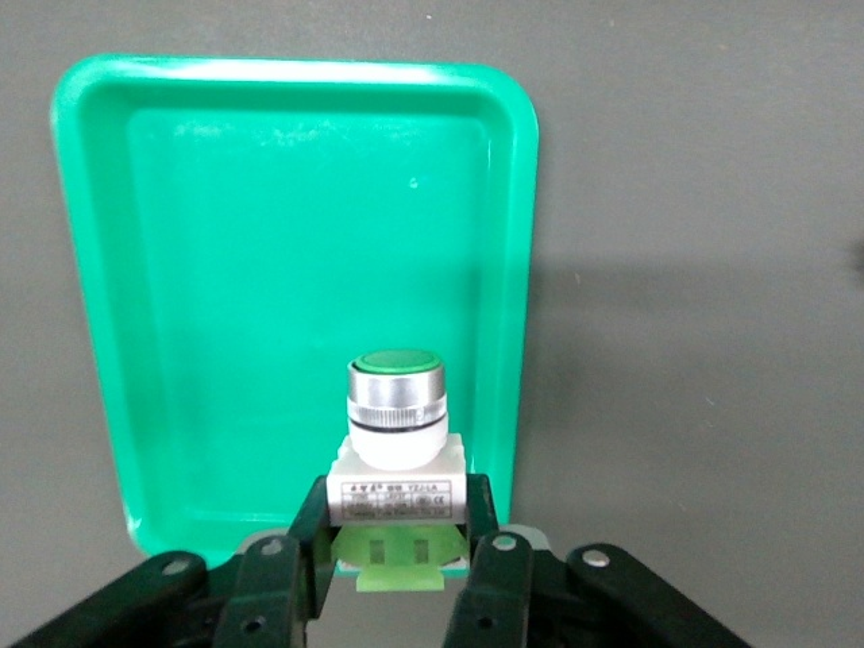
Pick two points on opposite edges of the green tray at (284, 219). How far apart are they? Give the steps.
True size ≈ 26.2 cm
Edges: (85, 307), (524, 319)
Apparent size = √((524 - 85)² + (319 - 307)²) = 439 px
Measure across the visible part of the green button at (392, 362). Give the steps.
True size ≈ 2.5 cm
Edges: (354, 362), (440, 362)
Apparent size = 440 - 354 = 86 px
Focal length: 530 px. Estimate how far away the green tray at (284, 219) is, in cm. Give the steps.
Depth = focal length · true size / apparent size = 530 · 26.2 / 439 = 31.6 cm
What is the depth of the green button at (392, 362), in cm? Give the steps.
Depth = focal length · true size / apparent size = 530 · 2.5 / 86 = 15.4 cm
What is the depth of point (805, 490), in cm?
38.3
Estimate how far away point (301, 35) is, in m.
0.292
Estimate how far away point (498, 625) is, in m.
0.084
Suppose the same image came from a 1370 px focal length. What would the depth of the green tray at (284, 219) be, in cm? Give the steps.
Depth = focal length · true size / apparent size = 1370 · 26.2 / 439 = 81.8 cm
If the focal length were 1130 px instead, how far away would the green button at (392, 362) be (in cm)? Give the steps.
Depth = focal length · true size / apparent size = 1130 · 2.5 / 86 = 32.8 cm
